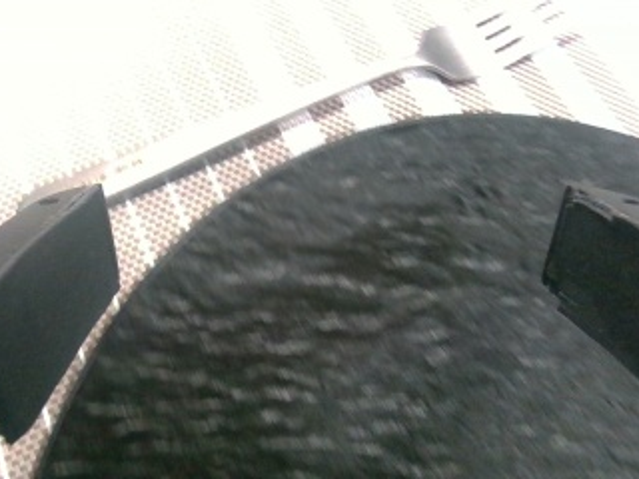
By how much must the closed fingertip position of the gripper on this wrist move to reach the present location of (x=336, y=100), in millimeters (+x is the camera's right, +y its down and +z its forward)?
(5, -39, 29)

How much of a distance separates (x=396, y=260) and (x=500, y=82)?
0.264 feet

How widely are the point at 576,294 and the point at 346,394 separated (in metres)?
0.05

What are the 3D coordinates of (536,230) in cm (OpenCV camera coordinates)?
(5.1, -0.2, 10.5)

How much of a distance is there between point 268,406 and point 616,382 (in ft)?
0.27

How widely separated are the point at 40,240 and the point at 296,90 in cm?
9.3

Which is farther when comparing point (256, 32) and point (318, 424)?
point (256, 32)

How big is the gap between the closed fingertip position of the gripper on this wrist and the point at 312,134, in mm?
37

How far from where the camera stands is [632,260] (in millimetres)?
74

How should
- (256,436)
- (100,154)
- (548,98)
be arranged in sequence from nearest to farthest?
1. (256,436)
2. (100,154)
3. (548,98)

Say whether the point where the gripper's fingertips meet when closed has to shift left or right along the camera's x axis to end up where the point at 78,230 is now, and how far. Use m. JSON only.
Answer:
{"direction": "left", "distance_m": 0.043}

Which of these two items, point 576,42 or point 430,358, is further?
point 576,42

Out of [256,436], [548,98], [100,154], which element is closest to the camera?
[256,436]

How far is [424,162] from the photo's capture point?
108 millimetres

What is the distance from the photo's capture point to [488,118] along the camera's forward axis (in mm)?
112

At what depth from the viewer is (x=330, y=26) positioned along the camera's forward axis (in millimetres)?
145

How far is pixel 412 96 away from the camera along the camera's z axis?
0.458 ft

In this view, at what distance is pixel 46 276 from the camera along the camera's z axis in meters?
0.07

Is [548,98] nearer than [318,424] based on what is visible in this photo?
No

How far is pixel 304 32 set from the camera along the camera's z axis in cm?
14.4

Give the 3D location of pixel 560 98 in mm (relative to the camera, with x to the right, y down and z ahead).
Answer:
(79, -46, 144)

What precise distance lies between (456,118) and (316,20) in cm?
6.6

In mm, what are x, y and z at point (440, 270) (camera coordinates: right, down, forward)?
(29, 8, 107)

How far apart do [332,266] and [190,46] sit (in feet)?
0.30

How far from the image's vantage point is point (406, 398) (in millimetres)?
102

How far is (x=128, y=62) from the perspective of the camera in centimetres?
13.5

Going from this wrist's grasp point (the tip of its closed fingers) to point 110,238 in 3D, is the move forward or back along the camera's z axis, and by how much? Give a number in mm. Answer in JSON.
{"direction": "back", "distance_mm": 23}
